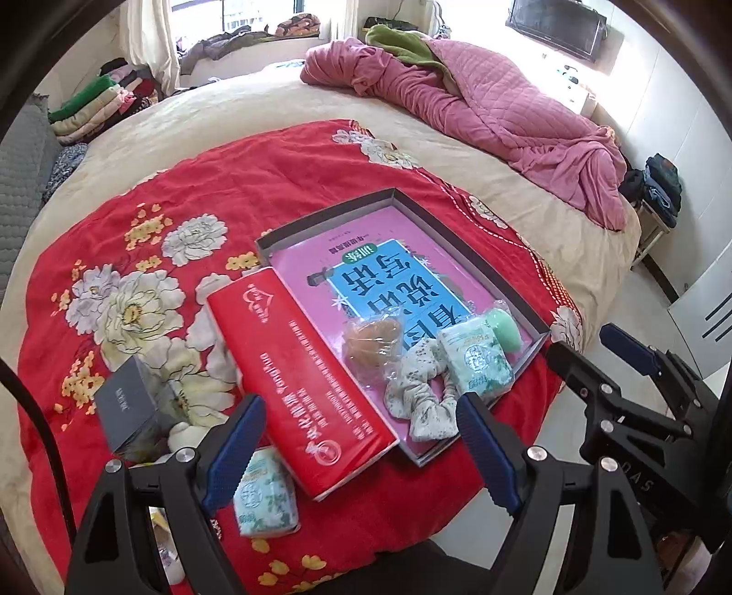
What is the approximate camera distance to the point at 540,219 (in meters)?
0.454

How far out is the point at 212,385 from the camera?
0.828 feet

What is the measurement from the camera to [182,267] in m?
0.326

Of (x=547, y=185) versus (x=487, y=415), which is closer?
(x=487, y=415)

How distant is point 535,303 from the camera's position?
1.070 ft

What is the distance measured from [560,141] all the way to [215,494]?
95.5cm

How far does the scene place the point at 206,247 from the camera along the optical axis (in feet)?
1.138

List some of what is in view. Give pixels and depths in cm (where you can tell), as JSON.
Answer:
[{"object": "pink quilt", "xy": [494, 115], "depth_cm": 56.0}, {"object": "floral scrunchie", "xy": [423, 398], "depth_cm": 23.5}, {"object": "dark grey small box", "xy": [124, 408]}, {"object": "red tissue box", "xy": [298, 380], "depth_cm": 18.4}, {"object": "green egg sponge", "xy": [503, 327], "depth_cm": 27.1}, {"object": "green tissue pack", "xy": [478, 357], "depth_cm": 23.7}]

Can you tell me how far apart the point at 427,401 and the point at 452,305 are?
0.135 meters

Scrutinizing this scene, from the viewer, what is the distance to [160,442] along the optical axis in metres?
0.198

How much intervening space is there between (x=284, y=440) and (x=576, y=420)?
3.375 ft

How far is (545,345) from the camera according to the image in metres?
0.304

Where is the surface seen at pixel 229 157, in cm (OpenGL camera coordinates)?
(-27.4, 33.3, -45.9)

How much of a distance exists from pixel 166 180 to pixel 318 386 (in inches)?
21.32

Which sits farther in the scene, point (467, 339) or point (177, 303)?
point (177, 303)

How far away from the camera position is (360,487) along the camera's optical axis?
218 millimetres

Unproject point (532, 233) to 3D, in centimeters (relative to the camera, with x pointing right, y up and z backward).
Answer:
(30.3, 15.6, -42.1)

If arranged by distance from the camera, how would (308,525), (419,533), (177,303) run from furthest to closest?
(177,303)
(419,533)
(308,525)
